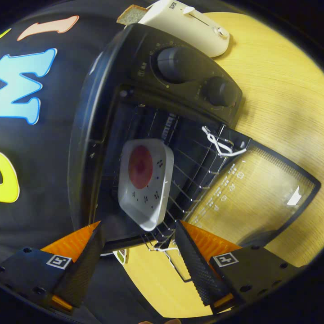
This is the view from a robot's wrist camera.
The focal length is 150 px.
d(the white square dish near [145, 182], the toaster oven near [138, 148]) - 6.9 cm
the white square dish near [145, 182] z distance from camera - 22.9 cm
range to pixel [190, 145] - 20.0 cm
